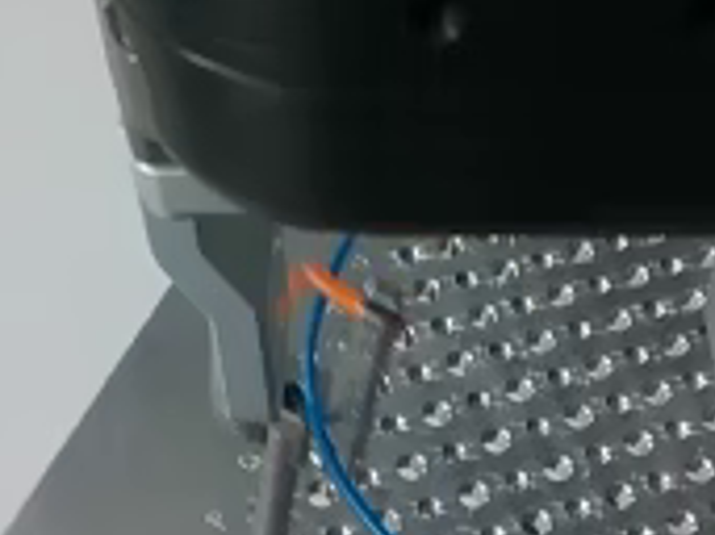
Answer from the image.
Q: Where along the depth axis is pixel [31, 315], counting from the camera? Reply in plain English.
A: Its depth is about 39.5 cm.
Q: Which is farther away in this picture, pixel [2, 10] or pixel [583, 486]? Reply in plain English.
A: The farther one is pixel [2, 10].
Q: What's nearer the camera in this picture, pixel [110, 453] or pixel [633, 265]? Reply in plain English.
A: Pixel [110, 453] is closest.
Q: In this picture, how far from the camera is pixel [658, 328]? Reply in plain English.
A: Close to 41.0 cm.
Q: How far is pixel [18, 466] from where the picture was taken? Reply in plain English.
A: Maybe 36.5 cm.
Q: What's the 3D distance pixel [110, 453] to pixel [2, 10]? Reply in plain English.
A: They're about 19.1 cm apart.
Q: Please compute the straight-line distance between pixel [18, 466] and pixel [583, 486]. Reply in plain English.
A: Somewhere around 16.4 cm.
